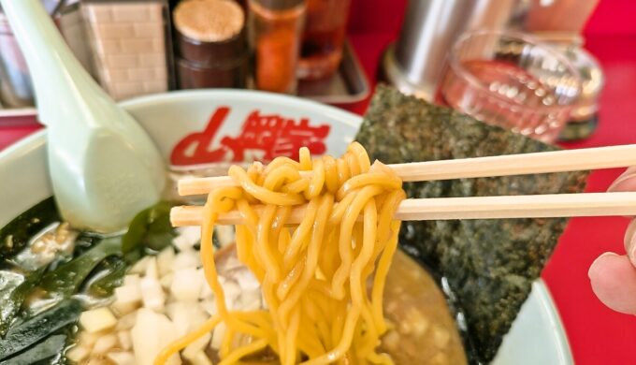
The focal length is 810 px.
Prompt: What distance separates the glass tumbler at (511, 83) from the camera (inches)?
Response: 19.1

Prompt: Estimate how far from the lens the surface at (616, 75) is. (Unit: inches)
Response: 21.0

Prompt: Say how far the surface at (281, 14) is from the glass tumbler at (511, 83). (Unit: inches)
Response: 6.0

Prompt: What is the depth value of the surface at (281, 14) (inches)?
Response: 16.5

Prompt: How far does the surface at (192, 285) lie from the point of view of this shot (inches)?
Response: 15.2

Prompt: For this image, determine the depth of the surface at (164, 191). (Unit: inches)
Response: 16.0

